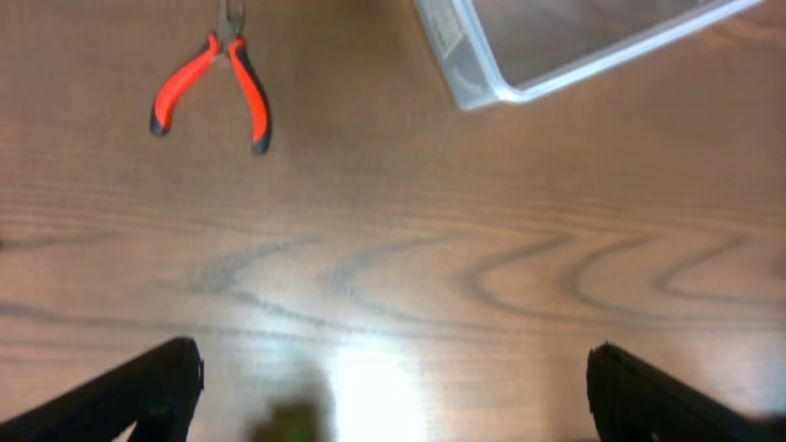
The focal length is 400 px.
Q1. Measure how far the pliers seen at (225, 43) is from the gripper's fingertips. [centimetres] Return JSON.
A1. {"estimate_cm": 28.0}

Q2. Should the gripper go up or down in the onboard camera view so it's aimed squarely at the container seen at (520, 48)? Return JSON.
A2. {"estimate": "up"}

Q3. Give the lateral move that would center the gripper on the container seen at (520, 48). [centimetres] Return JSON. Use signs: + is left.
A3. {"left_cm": -10.4}

